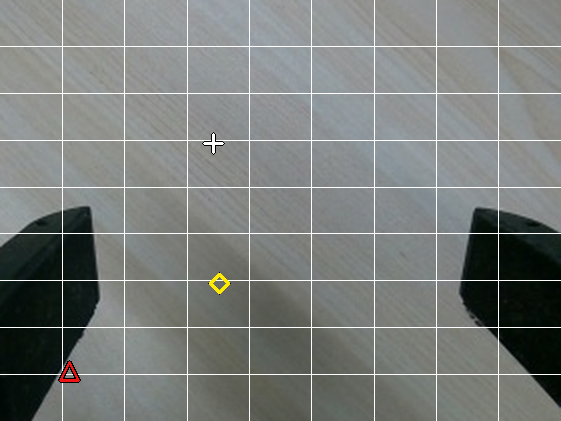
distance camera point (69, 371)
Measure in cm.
Point (69, 371) appears at a camera distance of 13.7 centimetres.

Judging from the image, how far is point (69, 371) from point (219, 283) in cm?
The distance from point (69, 371) to point (219, 283) is 5.6 centimetres.

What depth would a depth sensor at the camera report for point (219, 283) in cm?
Point (219, 283) has a depth from the camera of 14.8 centimetres.

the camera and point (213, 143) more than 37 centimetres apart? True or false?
false

